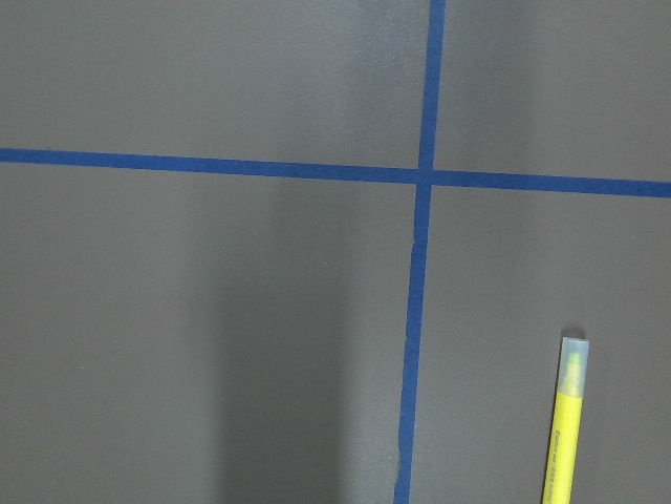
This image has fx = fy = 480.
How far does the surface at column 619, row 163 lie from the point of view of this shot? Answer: ~31.1 cm.
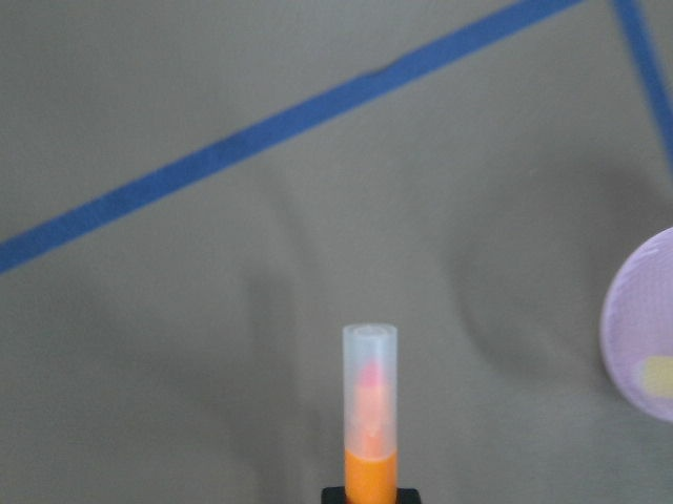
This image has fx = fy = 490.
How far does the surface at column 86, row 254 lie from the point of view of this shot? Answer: ~18.5 cm.
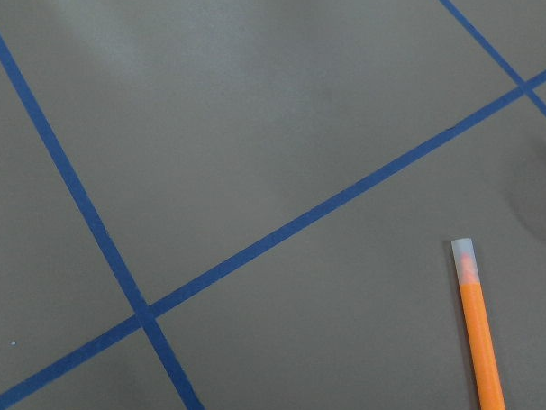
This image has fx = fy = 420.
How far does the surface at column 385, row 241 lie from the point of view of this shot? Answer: ~33.8 cm.
